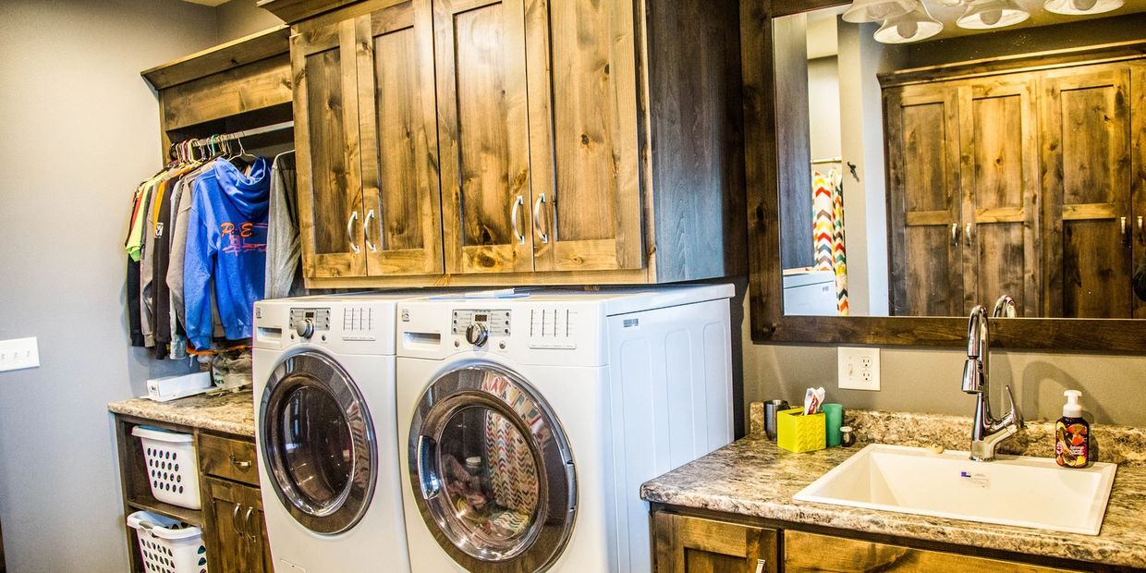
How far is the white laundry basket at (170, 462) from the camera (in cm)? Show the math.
Edges: (166, 429), (166, 503)
Physical span ≈ 27.5 cm
Span in the image = 503 - 429 = 74 px
Focal length ≈ 850 px
Depth = focal length × physical span / span in the image = 850 × 27.5 / 74 = 315.9 cm
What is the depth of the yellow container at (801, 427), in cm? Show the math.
Edges: (776, 429), (826, 429)
Physical span ≈ 12.9 cm
Span in the image = 826 - 776 = 50 px
Depth = focal length × physical span / span in the image = 850 × 12.9 / 50 = 219.3 cm
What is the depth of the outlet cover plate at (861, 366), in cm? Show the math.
Edges: (858, 347), (858, 390)
Physical span ≈ 11.4 cm
Span in the image = 390 - 347 = 43 px
Depth = focal length × physical span / span in the image = 850 × 11.4 / 43 = 225.3 cm
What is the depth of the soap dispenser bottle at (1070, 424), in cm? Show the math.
Edges: (1072, 389), (1072, 468)
Physical span ≈ 17.3 cm
Span in the image = 468 - 389 = 79 px
Depth = focal length × physical span / span in the image = 850 × 17.3 / 79 = 186.1 cm
